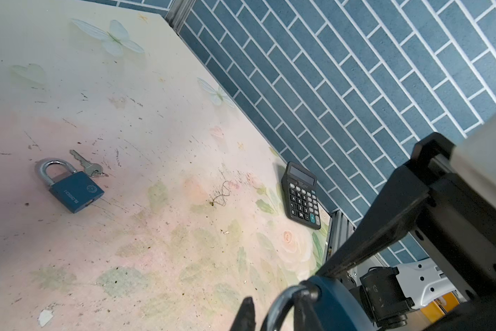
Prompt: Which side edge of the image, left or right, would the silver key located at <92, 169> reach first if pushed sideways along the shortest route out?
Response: left

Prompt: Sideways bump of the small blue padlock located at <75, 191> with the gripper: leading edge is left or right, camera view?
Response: left

